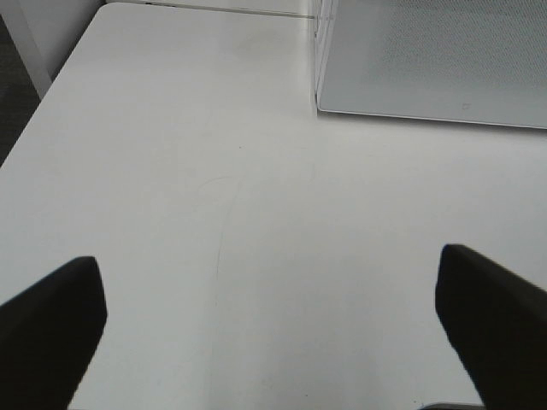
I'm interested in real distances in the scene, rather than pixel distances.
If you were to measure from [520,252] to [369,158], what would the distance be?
18.5 centimetres

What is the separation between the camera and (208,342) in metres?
0.36

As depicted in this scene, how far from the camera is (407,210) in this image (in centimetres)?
45.9

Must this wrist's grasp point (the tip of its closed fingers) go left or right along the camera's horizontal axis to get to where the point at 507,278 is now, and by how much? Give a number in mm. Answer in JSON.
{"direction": "right", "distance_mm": 54}

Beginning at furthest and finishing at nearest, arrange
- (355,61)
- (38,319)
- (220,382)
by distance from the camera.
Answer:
(355,61) > (220,382) > (38,319)

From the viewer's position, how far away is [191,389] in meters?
0.33

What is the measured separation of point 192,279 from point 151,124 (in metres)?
0.23

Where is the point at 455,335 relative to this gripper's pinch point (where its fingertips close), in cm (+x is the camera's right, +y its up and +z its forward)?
(4.9, -0.8, -0.7)

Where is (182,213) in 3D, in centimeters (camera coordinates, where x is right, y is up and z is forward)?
(-9.3, -2.9, 44.1)

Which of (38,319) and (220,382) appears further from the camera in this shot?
(220,382)

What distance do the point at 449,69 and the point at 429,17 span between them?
0.240ft

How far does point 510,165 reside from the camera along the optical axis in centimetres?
51.2

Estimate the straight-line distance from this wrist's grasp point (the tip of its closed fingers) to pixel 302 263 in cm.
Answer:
29.5

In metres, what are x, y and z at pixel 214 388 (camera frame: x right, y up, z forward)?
(-0.045, -0.159, 0.335)

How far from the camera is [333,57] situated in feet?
1.58

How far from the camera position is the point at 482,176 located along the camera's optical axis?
498 millimetres

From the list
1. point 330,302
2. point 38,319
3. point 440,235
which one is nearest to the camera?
point 38,319

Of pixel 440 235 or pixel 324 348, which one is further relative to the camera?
pixel 440 235

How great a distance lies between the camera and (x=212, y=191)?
462 mm

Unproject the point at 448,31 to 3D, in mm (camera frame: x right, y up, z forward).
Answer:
(187, 164, 451)

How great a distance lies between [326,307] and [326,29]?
297mm

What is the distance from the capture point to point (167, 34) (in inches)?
26.06

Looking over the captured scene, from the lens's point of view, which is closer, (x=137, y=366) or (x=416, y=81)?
(x=137, y=366)

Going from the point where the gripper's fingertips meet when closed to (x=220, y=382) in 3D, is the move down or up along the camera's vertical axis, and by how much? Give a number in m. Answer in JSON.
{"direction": "down", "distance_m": 0.124}

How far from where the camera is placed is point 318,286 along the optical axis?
15.59 inches

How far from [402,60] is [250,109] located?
195 mm

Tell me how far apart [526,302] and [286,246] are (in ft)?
1.11
